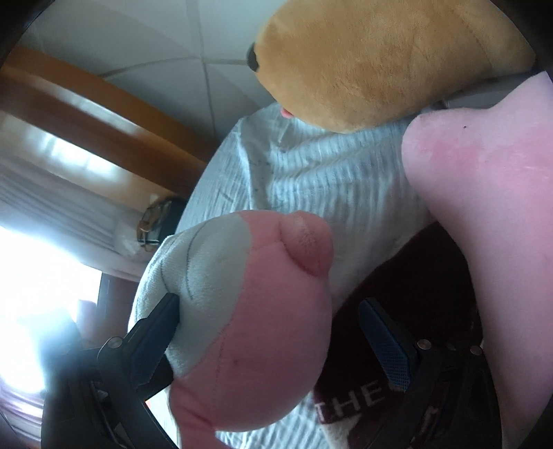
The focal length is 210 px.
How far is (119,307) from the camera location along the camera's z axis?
1.03 meters

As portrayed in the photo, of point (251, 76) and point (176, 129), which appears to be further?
point (176, 129)

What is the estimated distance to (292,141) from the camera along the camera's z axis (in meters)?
0.23

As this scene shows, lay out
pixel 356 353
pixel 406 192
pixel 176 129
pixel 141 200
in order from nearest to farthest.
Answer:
pixel 356 353, pixel 406 192, pixel 176 129, pixel 141 200

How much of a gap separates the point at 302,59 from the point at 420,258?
14.6cm

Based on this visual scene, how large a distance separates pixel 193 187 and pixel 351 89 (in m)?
0.47

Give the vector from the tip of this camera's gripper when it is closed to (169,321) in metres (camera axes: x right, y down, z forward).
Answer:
(-0.051, 0.005, -0.041)

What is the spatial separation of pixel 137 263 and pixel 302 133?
114.6cm

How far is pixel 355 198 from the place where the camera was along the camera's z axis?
158mm

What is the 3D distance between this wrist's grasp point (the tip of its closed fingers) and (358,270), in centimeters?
5.9

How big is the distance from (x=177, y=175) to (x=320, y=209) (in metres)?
0.42

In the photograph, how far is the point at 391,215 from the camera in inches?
5.26

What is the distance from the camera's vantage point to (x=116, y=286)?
1033 mm

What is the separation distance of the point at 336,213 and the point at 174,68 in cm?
39.9

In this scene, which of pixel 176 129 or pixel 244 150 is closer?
pixel 244 150

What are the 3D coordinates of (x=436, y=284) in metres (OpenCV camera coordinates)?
(0.090, 0.027, 0.089)

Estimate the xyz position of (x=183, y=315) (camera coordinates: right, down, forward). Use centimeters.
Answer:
(-4.5, 4.0, 9.5)

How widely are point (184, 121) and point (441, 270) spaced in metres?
0.54

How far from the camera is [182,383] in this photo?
75 mm

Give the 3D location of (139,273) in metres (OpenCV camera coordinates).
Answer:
(-0.756, 0.216, 1.029)

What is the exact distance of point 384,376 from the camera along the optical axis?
89mm

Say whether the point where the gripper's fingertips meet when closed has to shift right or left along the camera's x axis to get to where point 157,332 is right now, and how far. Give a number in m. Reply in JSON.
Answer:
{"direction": "left", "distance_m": 0.052}

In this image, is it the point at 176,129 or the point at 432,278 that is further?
the point at 176,129

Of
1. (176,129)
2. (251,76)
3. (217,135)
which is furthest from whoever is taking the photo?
(217,135)

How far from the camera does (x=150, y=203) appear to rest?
1.875 feet

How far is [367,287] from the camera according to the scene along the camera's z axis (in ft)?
0.39

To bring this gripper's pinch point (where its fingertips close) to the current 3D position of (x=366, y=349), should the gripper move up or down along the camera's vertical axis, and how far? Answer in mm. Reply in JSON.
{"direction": "down", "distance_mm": 30}
